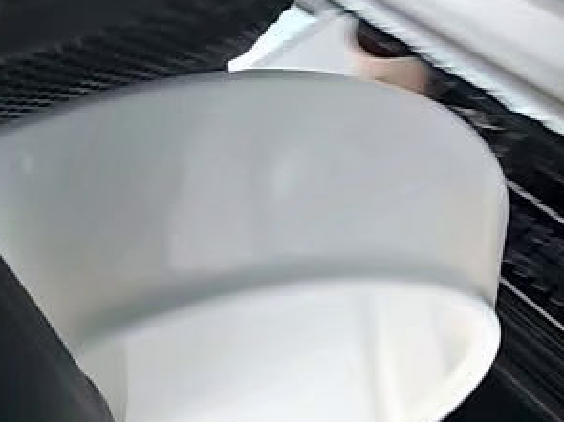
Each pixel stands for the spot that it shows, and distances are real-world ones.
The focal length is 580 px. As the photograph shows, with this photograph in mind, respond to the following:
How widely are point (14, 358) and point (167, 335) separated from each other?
0.03 metres

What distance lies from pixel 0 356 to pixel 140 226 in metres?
0.03

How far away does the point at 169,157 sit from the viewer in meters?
0.09

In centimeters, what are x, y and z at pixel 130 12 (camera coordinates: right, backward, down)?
(-1.7, -6.2, -2.2)

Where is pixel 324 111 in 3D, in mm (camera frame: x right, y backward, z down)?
(6, -93, -16)

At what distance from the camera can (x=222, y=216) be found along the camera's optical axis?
0.09m

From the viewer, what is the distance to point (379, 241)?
9.7 cm

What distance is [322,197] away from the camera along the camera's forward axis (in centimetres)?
9.2

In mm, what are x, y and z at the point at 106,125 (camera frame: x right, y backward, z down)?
(-26, -83, -13)

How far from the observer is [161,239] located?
0.279 ft

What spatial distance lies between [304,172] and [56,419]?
0.169 ft

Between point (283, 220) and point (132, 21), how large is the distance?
3.7 centimetres

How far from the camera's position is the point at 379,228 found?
3.83 inches

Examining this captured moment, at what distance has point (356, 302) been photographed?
0.10 m

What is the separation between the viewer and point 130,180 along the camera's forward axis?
8.4 cm

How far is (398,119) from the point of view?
3.98 inches
